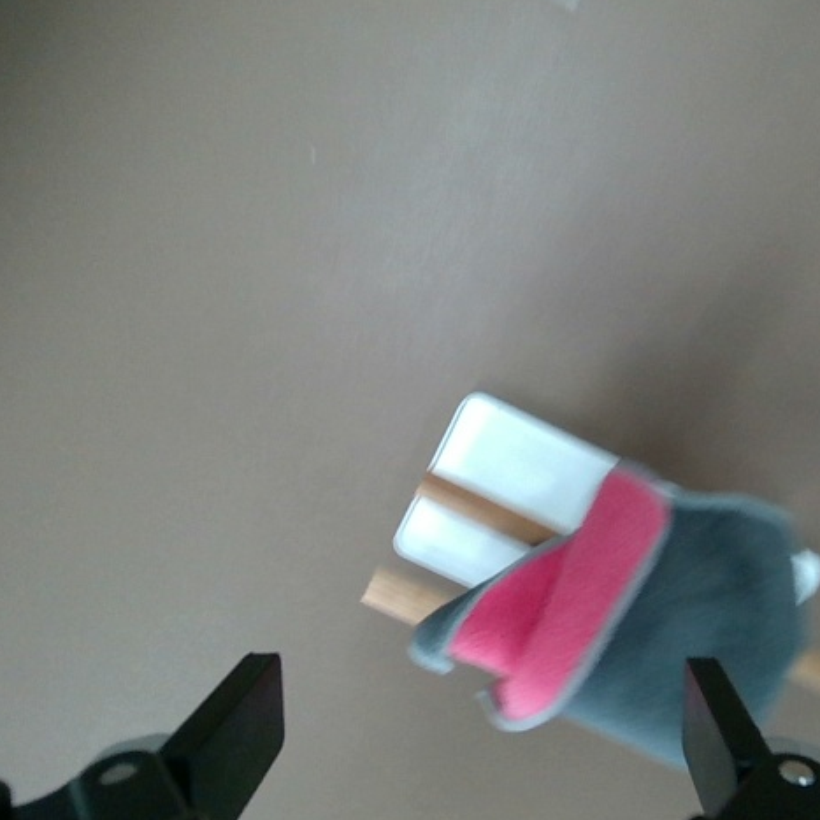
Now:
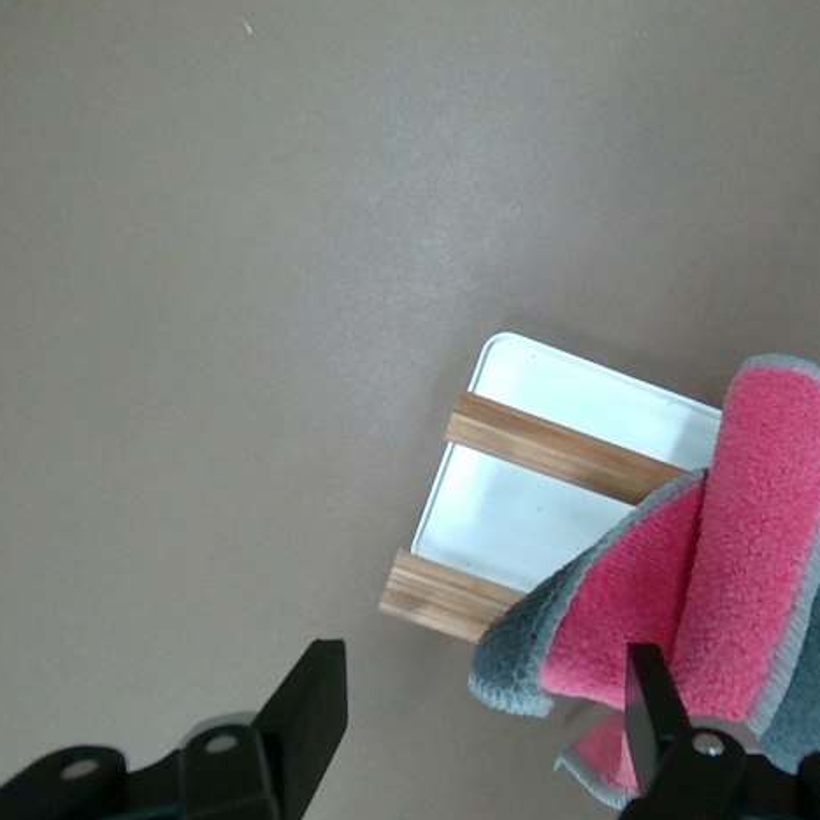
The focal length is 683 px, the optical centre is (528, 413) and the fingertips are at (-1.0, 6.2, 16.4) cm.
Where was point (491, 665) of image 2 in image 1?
[422, 640]
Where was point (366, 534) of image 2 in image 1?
[362, 539]
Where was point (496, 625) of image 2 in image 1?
[426, 619]
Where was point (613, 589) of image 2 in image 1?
[499, 604]
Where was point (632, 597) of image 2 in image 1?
[510, 610]
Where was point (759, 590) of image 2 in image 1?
[580, 617]
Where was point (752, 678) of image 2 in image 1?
[566, 666]
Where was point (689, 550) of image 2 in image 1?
[548, 586]
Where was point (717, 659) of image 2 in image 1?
[547, 654]
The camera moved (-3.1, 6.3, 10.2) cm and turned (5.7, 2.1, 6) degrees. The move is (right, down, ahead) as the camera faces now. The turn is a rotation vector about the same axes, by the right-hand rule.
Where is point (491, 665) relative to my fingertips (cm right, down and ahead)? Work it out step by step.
Same point in image 1: (422, 640)
Lens distortion: small
Corrected for the turn = (422, 640) rotated by (-5.7, -2.1, -6) degrees = (421, 732)
Shift in x = 421 − 491 = -70 px
Pixels from centre = 421 − 528 = -107 px
Depth = (focal length × move right − pixels from centre × move ahead) / shift = (683 × (-3.1) − (-107) × 10.2) / (-70) = (-2117.3 − (-1091.4)) / (-70) = -1025.9 / (-70) = 14.7 cm
Right of the camera = (x − centre x) × depth / focal length = (491 − 528) × 14.7 / 683 = -0.8 cm
Down from the camera = (y − centre y) × depth / focal length = (665 − 413) × 14.7 / 683 = 5.4 cm
Offset = (right, down, depth) − fingertips = (-0.8, 5.4, 14.7) − (-1.0, 6.2, 16.4) = (0.2, -0.8, -1.7) cm
Between the fingers? yes
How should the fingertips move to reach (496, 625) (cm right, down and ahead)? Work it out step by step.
Same point in image 1: (426, 619)
Lens distortion: small
Corrected for the turn = (426, 619) rotated by (-5.7, -2.1, -6) degrees = (423, 708)
Shift in y = 708 − 625 = 83 px
Pixels from centre = 708 − 413 = 295 px
Depth = (focal length × move down − pixels from centre × move ahead) / shift = (683 × 6.3 − 295 × 10.2) / 83 = (4302.9 − 3009) / 83 = 1293.9 / 83 = 15.6 cm
Right of the camera = (x − centre x) × depth / focal length = (496 − 528) × 15.6 / 683 = -0.7 cm
Down from the camera = (y − centre y) × depth / focal length = (625 − 413) × 15.6 / 683 = 4.8 cm
Offset = (right, down, depth) − fingertips = (-0.7, 4.8, 15.6) − (-1.0, 6.2, 16.4) = (0.3, -1.4, -0.8) cm
Between the fingers? maybe
